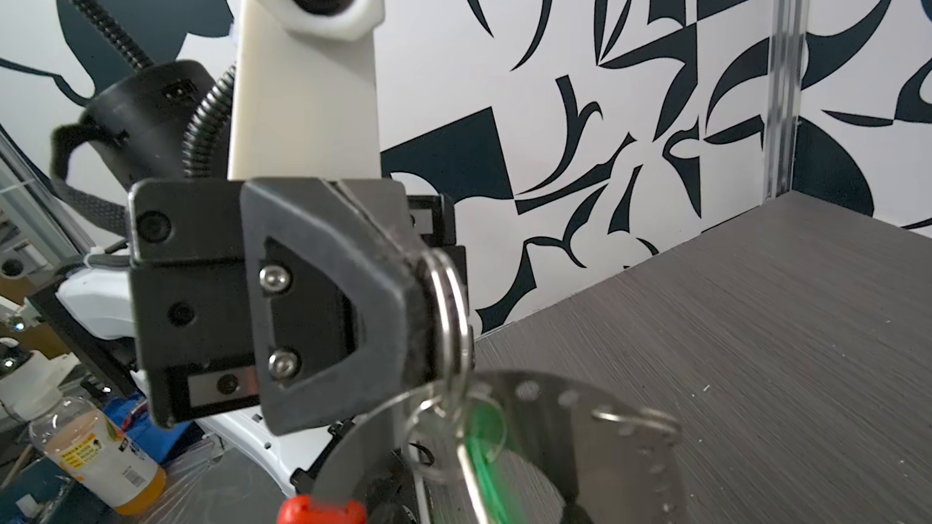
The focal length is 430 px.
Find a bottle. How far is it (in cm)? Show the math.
Position in the image: (75, 434)
Edge pixels: (47, 411), (153, 501)
Span in the image = √((153 − 47)² + (501 − 411)²) = 139 px
True span ≈ 17.0 cm
Distance = focal length × true span ÷ span in the image = 430 × 17.0 ÷ 139 = 52.6 cm
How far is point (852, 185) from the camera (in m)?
0.667
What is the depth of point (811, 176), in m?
0.725
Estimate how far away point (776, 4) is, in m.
0.647
